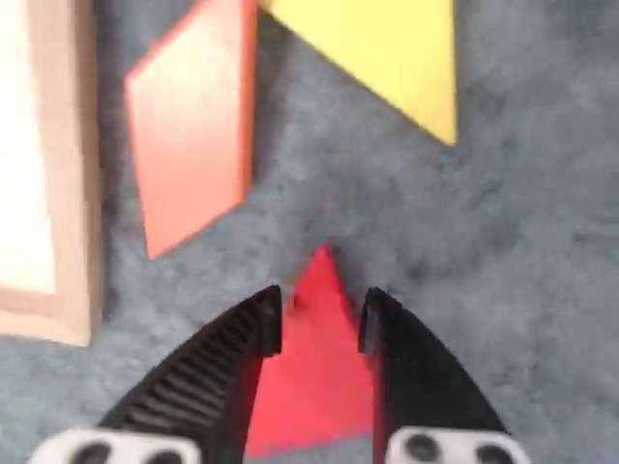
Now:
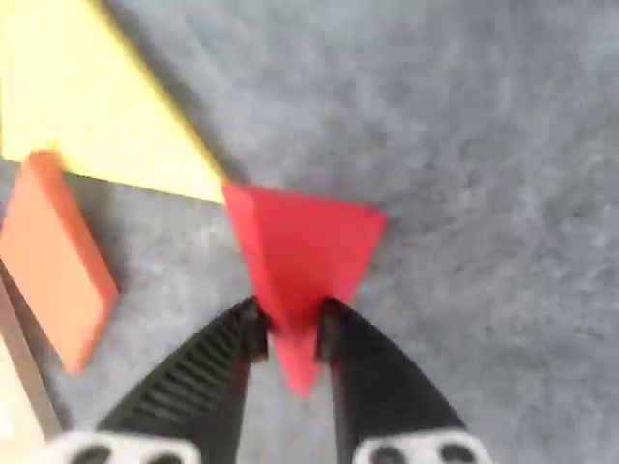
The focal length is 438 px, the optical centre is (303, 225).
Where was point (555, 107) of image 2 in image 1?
out of view
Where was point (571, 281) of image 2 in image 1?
out of view
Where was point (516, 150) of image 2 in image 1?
out of view
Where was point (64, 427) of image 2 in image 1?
[105, 307]
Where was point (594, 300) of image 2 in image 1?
out of view
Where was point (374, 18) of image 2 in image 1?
out of view
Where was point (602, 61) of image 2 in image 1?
out of view
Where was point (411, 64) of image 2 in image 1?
out of view
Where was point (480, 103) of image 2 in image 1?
out of view
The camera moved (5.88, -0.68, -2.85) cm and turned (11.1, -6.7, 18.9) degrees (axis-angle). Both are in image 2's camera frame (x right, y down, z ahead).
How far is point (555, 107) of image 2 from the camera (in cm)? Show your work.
Match in image 1: out of view, so can't triangulate
Depth ≈ 12.3 cm
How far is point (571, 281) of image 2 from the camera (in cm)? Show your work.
Match in image 1: out of view, so can't triangulate
Depth ≈ 13.9 cm
